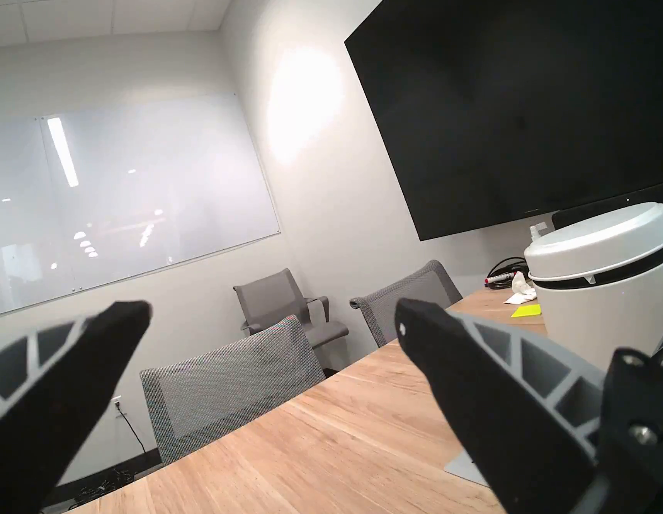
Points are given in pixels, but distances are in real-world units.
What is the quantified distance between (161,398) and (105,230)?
176.8cm

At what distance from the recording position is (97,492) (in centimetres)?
202.0

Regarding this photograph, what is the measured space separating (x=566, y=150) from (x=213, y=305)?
2.186 m

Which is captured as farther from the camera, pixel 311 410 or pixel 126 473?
pixel 126 473

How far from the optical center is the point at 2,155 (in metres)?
1.927

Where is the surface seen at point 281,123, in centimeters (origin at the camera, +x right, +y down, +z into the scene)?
(-31.3, -89.1, 242.7)

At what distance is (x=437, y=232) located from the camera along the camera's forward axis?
5.047 feet

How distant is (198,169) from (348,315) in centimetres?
147.3

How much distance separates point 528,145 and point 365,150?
89.4cm

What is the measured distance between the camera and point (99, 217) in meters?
2.214

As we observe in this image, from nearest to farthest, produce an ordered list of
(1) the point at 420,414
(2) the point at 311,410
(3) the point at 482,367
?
(3) the point at 482,367
(1) the point at 420,414
(2) the point at 311,410

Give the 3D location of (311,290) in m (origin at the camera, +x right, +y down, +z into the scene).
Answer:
(-0.125, 0.251, 2.752)

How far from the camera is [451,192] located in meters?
1.421

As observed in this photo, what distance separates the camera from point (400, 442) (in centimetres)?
63.8

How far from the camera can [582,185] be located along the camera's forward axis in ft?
3.441

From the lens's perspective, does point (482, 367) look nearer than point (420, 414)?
Yes

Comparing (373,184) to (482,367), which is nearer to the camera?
(482,367)

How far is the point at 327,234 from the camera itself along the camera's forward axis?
7.891 ft

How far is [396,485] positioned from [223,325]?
2198 mm

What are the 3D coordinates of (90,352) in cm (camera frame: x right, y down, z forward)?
(-5.4, 2.3, 7.9)

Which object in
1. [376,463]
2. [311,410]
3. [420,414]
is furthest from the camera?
[311,410]

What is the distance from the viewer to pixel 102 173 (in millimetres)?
2247

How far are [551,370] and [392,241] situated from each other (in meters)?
1.915
